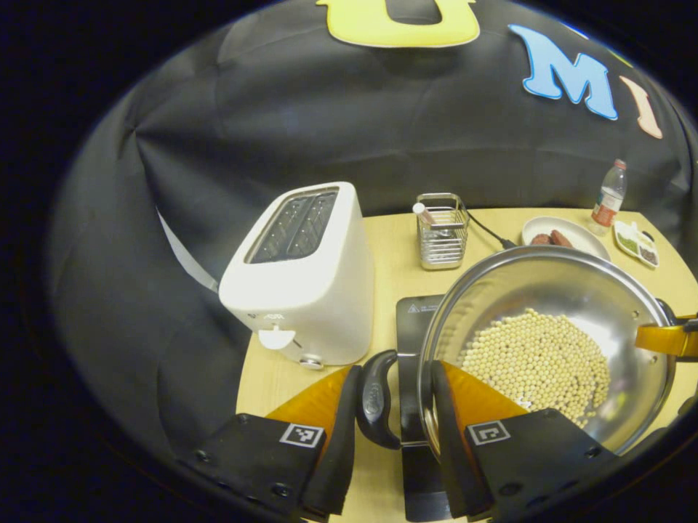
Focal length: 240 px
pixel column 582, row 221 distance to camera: 38.4 cm
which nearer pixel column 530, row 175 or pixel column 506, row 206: pixel column 530, row 175
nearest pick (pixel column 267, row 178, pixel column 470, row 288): pixel column 470, row 288
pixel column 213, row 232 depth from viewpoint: 58.6 cm
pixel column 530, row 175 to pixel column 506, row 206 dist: 12.2 cm
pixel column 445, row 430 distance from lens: 6.4 cm
